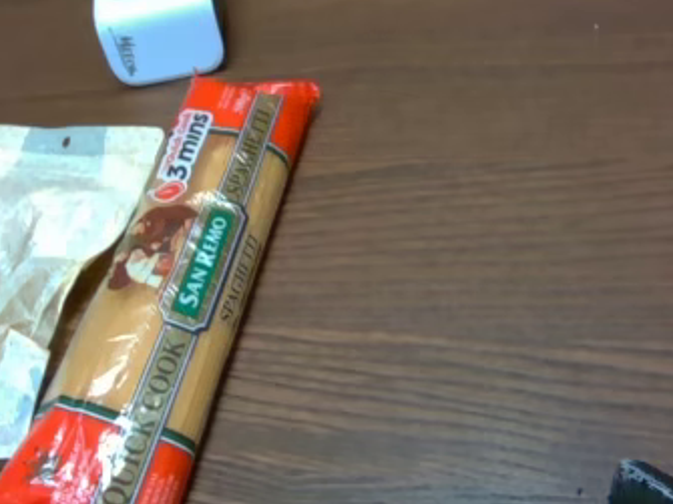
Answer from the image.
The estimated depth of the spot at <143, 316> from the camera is 30.5 centimetres.
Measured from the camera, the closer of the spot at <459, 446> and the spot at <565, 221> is the spot at <459, 446>.
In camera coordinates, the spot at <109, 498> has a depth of 25.7 centimetres.
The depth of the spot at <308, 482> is 28.3 centimetres.
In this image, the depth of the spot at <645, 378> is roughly 29.3 centimetres.
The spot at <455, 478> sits 27.6 centimetres from the camera.
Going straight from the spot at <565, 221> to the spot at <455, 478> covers 15.3 centimetres.
